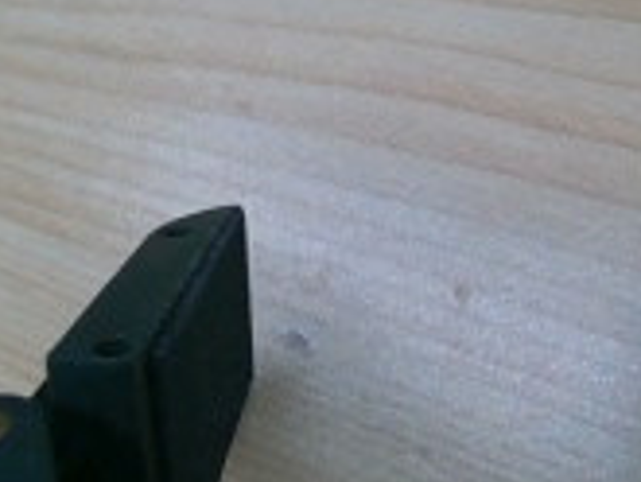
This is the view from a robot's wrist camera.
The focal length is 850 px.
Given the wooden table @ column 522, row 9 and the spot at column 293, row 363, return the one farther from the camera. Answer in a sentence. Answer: The more distant is the wooden table @ column 522, row 9.
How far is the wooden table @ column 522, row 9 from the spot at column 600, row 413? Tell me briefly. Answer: Close to 68 mm.
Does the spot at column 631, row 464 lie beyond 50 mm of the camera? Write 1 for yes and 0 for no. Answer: 1
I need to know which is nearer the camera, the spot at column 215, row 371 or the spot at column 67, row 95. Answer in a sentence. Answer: The spot at column 215, row 371 is closest.
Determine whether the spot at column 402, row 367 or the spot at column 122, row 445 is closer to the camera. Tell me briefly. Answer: Going with the spot at column 122, row 445.
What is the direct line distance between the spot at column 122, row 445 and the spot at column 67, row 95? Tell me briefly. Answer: Approximately 84 mm.
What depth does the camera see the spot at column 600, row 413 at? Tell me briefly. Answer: Around 103 mm.
